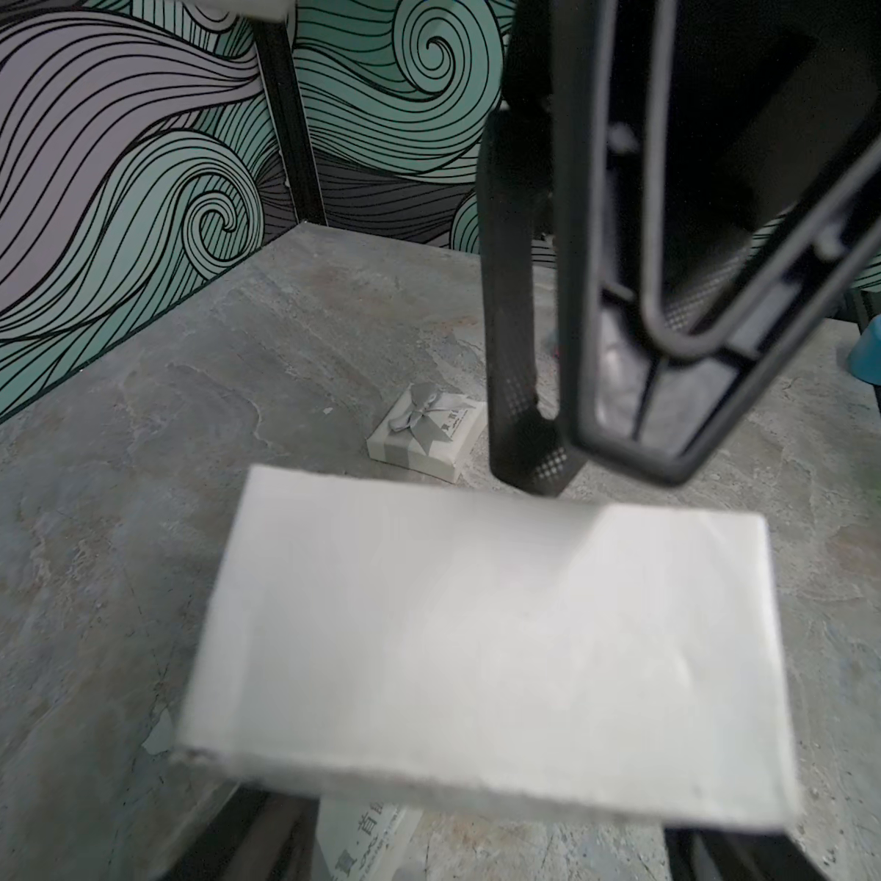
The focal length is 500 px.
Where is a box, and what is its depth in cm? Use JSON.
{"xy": [423, 438], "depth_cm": 38.4}
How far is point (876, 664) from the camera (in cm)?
28.6
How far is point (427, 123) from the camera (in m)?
0.638
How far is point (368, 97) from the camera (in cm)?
64.2
